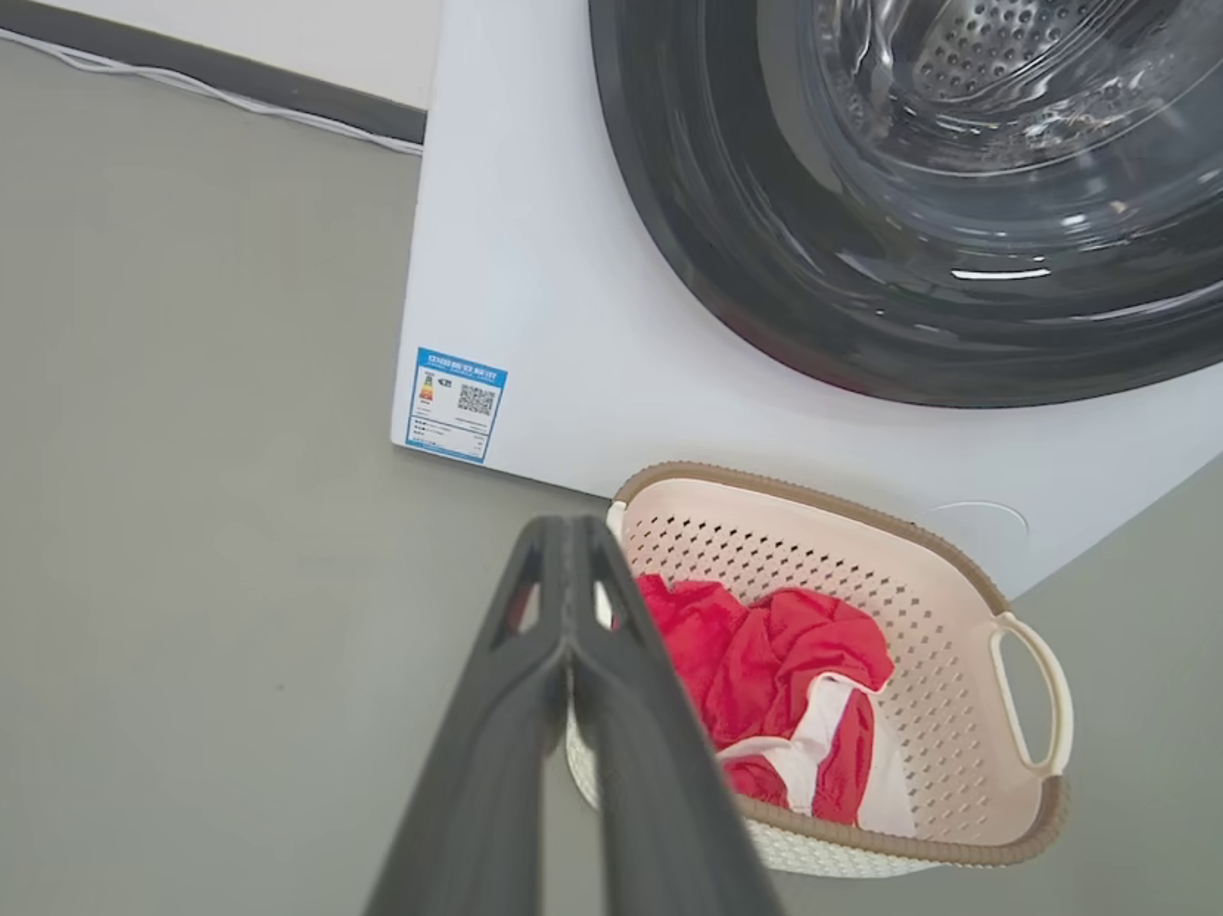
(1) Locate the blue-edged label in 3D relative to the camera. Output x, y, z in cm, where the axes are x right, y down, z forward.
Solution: (-10.1, -8.4, 62.4)
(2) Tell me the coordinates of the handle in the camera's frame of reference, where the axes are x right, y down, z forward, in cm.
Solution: (31.3, 10.3, 52.4)
